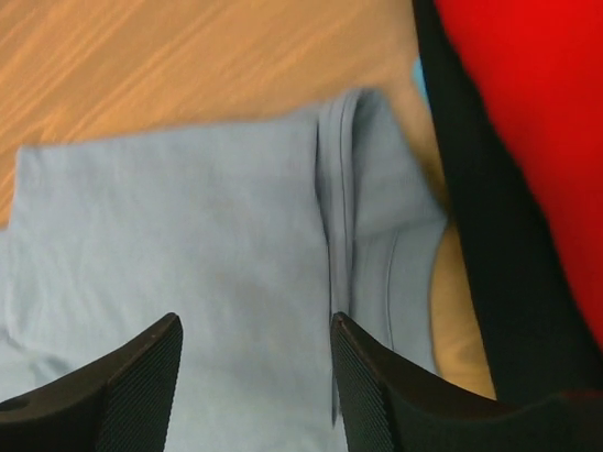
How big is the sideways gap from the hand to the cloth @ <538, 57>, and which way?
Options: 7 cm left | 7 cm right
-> 7 cm right
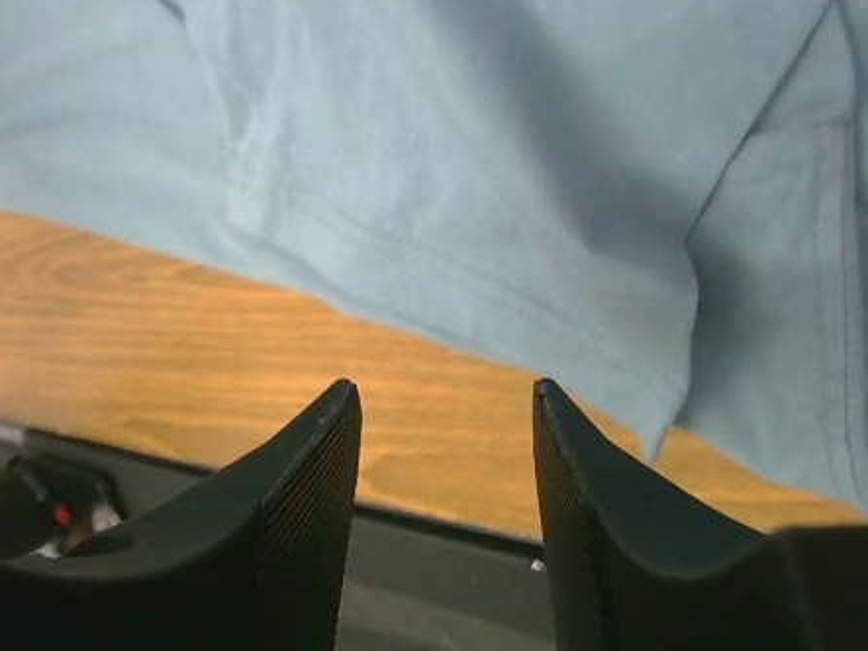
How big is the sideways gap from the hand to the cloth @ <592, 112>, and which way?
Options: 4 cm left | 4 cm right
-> 4 cm right
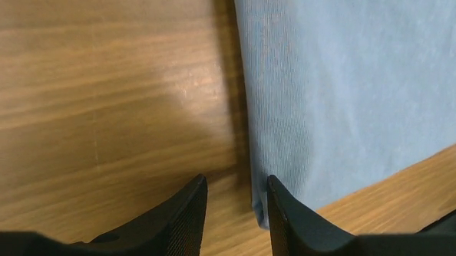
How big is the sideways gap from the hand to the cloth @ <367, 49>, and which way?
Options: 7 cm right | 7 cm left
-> 7 cm right
